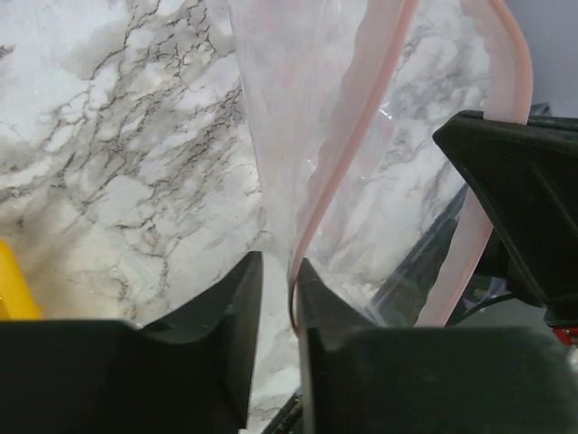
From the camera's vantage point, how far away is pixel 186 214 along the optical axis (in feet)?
0.98

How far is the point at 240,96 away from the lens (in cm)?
31.4

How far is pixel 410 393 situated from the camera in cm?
3.0

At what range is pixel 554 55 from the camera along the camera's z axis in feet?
1.75

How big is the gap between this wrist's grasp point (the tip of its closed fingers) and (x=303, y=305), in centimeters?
5.7

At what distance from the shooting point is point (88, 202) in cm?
25.9

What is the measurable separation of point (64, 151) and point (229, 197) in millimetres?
129

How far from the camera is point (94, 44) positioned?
0.25 m

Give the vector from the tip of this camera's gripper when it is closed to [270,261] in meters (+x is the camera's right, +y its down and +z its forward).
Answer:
(-0.014, 0.020, 0.194)

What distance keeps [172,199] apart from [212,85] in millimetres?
103

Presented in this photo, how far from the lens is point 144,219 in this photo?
0.919 feet

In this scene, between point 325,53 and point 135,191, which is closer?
point 135,191

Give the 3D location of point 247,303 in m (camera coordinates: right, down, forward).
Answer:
(-0.012, 0.023, 0.098)

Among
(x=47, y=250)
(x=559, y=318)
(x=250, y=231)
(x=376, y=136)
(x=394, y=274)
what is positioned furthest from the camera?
(x=394, y=274)

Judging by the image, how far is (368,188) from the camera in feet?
1.32

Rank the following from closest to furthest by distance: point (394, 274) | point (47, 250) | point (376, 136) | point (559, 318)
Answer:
point (559, 318) → point (47, 250) → point (376, 136) → point (394, 274)

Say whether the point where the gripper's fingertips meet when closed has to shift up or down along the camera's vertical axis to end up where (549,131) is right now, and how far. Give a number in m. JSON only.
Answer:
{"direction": "up", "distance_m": 0.050}

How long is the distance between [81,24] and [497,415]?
12.41 inches

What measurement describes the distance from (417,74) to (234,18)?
240 mm

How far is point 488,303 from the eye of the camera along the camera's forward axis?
54.6cm

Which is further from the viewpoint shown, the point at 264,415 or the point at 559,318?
the point at 264,415

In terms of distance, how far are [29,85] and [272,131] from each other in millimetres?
185

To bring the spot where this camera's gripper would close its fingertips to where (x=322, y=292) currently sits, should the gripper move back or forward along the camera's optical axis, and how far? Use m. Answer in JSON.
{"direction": "back", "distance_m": 0.048}

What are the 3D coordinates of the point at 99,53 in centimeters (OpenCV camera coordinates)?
(-14.0, -12.2, 25.5)

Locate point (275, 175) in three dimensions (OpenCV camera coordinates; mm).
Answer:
(-16, -43, 337)

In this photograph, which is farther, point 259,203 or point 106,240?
point 259,203

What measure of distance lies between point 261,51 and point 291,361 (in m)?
0.30
